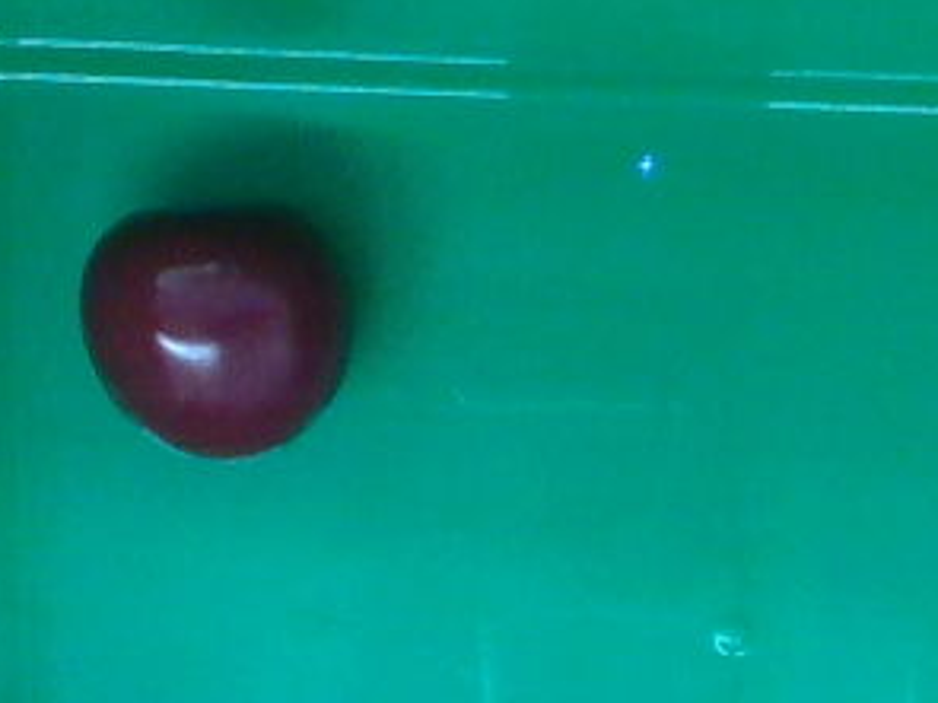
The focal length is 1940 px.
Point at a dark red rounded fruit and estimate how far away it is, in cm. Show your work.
Position in the image: (211, 310)
Opposite edges: (88, 339), (349, 329)
Span in pixels = sqrt((349 - 88)**2 + (339 - 329)**2) = 261 px
Real span ~ 5.1 cm
Depth = focal length * real span / span in pixels = 1940 * 5.1 / 261 = 37.9 cm
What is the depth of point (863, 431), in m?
0.424
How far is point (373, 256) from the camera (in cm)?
41.7
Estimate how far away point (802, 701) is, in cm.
43.7
